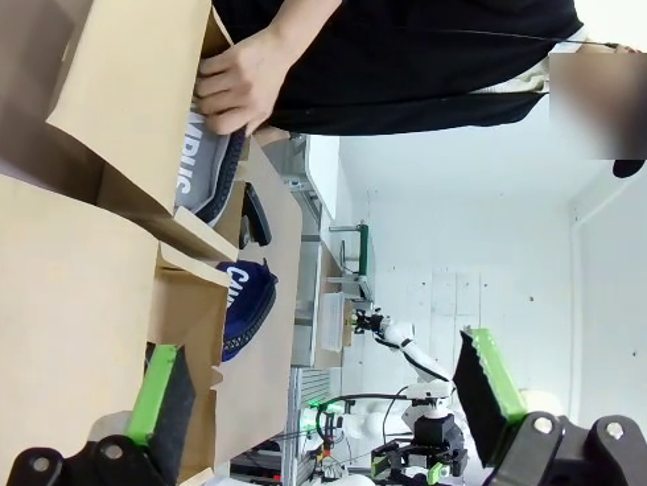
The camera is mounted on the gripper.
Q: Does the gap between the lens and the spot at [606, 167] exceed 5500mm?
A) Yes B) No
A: B
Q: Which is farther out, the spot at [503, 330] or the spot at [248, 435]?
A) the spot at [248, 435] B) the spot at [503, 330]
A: B
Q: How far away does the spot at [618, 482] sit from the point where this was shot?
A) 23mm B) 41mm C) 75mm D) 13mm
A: C
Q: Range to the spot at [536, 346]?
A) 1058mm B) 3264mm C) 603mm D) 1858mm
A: B
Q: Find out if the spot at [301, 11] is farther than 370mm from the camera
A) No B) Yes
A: B
